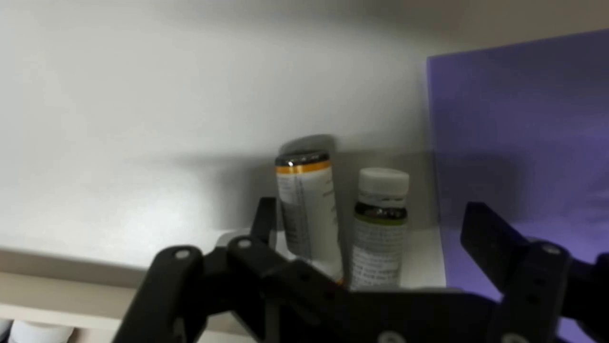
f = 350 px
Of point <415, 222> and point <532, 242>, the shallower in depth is point <532, 242>.
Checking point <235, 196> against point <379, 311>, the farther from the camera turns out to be point <235, 196>.
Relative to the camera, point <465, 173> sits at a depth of 17.4 centimeters.
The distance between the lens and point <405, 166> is 17.0 centimeters.
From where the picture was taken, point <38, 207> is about 15.5 centimeters away.
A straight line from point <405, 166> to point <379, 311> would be 10.2 centimeters long.
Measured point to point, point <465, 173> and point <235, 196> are 11.3 centimeters apart.
